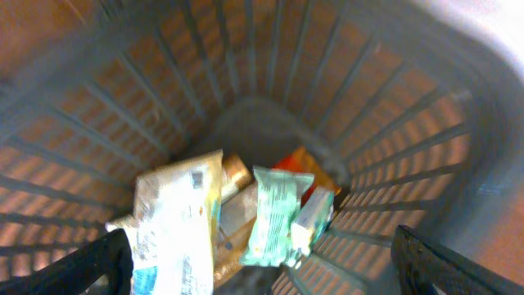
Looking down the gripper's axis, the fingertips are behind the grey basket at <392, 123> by 19 centimetres.
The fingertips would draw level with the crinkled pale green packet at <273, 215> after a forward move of 19 centimetres.
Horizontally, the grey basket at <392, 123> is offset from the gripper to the right.
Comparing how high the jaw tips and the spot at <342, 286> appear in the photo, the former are higher.
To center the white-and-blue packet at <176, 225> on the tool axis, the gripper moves 11 centimetres left and 16 centimetres down.
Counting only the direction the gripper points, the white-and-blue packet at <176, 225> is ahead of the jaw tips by 18 centimetres.
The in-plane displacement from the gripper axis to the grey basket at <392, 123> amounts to 14 centimetres right and 3 centimetres down.
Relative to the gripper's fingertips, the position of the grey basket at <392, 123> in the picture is higher.
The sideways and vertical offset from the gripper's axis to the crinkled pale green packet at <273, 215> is 1 centimetre right and 14 centimetres down.
